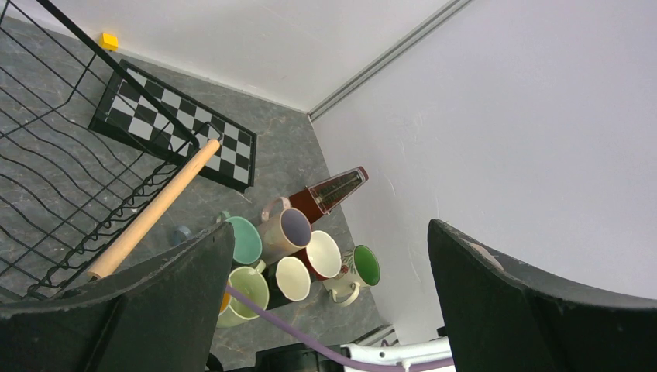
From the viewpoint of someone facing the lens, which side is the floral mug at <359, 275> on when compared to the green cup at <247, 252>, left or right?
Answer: left
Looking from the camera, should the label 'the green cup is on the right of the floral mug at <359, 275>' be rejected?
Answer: yes
